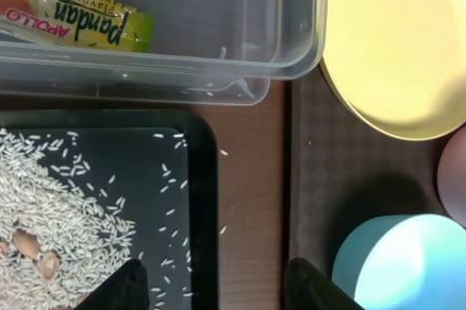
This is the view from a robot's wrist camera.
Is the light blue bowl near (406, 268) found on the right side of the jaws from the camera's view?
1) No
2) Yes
2
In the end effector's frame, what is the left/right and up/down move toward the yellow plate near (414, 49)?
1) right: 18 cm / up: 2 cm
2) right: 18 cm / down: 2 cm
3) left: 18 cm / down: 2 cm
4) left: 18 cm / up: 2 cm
1
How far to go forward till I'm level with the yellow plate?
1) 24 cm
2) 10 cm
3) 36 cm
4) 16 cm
1
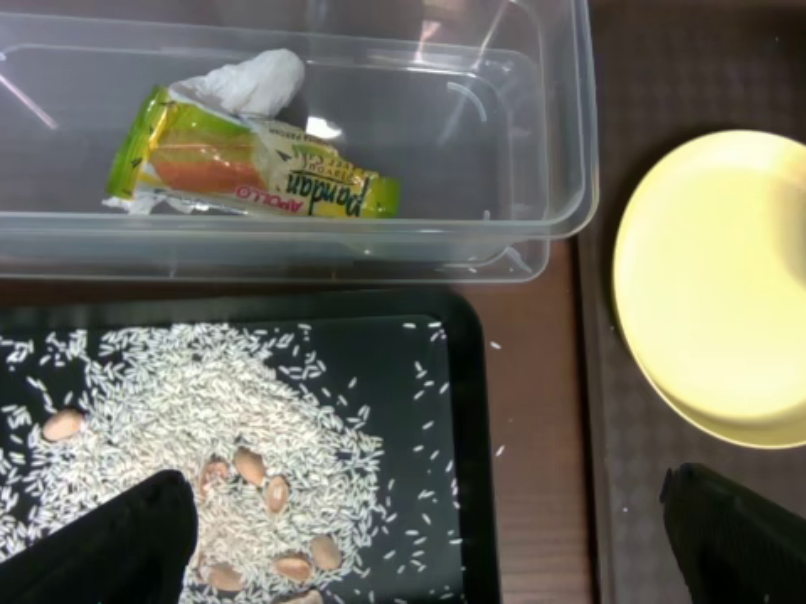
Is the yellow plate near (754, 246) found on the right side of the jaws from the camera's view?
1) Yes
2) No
1
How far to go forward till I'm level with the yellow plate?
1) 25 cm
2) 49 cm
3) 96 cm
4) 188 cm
1
